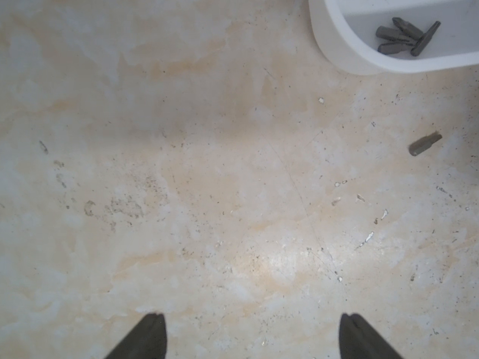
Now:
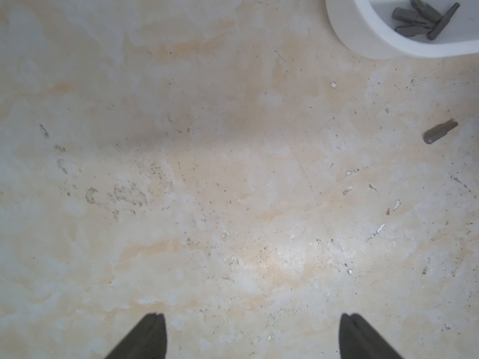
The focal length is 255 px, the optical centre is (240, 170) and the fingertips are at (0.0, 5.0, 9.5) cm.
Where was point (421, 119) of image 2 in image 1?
[407, 132]
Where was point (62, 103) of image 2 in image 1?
[60, 120]
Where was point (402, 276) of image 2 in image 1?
[391, 283]
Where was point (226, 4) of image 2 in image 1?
[217, 25]
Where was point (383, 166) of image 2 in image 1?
[370, 177]
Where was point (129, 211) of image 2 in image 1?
[126, 223]
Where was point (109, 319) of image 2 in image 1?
[108, 326]
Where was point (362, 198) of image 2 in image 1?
[351, 208]
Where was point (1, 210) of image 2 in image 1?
[3, 223]
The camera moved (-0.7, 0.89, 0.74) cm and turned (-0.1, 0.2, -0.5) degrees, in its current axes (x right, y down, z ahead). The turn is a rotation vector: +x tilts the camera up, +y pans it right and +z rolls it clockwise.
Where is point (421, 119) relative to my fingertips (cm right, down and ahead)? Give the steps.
Match in image 1: (407, 132)
Lens distortion: small
Without the rotation = (407, 132) rotated by (0.1, -0.2, 0.5) degrees = (406, 133)
Disparity in x = 406 - 421 = -15 px
Pixels from centre = 406 - 240 = 166 px
Depth = (focal length * move right - pixels from centre * move ahead) / disparity = (255 * (-0.7) - 166 * 0.74) / (-15) = (-178.5 - 122.84) / (-15) = -301.34 / (-15) = 20.1 cm
Right of the camera ≈ 14.3 cm
Down from the camera ≈ -3.8 cm
From the fingertips = (right, down, depth) - fingertips = (14.3, -3.8, 20.1) - (0.0, 5.0, 9.5) = (14.3, -8.8, 10.6) cm
Between the fingers? no
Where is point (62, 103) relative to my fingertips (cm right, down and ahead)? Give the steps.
Match in image 1: (60, 120)
Lens distortion: small
Without the rotation = (60, 120) rotated by (0.1, -0.2, 0.5) degrees = (59, 118)
Disparity in y = 118 - 103 = 15 px
Pixels from centre = 118 - 170 = -52 px
Depth = (focal length * move down - pixels from centre * move ahead) / disparity = (255 * 0.89 - (-52) * 0.74) / 15 = (226.95 - (-38.48)) / 15 = 265.43 / 15 = 17.7 cm
Right of the camera ≈ -12.5 cm
Down from the camera ≈ -4.4 cm
From the fingertips = (right, down, depth) - fingertips = (-12.5, -4.4, 17.7) - (0.0, 5.0, 9.5) = (-12.5, -9.4, 8.2) cm
Between the fingers? no
